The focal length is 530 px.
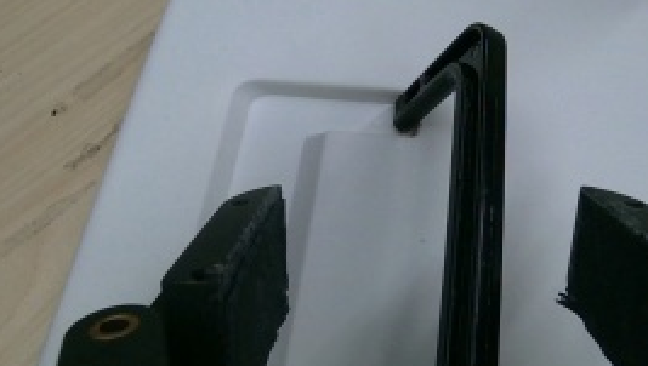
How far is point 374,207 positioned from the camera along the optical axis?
0.499 feet

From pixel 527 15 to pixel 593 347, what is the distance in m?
0.109

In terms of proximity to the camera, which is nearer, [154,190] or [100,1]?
[154,190]

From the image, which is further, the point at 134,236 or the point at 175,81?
the point at 175,81

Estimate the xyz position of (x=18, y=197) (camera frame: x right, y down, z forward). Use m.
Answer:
(-0.108, 0.005, 0.199)

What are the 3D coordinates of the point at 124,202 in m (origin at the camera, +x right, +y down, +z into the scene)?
(-0.058, 0.006, 0.163)

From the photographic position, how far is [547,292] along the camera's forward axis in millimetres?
138

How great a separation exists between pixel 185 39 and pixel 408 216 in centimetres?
9.8

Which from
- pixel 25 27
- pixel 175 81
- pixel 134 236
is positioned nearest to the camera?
pixel 134 236

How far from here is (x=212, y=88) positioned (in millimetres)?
175

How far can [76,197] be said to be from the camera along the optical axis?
0.196 meters

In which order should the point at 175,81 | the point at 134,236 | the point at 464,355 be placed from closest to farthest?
the point at 464,355 < the point at 134,236 < the point at 175,81

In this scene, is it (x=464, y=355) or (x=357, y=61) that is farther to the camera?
(x=357, y=61)

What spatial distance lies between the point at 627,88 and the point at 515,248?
66 millimetres

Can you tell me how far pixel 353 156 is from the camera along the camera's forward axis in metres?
0.159

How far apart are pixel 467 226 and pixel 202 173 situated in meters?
0.089

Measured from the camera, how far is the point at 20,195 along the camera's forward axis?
0.200 meters

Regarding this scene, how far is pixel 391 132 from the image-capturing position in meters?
0.164

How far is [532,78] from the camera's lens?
16.3 centimetres

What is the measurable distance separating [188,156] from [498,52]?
97 mm

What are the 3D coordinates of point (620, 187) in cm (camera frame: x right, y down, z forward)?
(8.7, 0.1, 14.5)

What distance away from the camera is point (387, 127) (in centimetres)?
16.5

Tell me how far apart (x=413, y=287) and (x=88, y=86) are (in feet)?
0.500
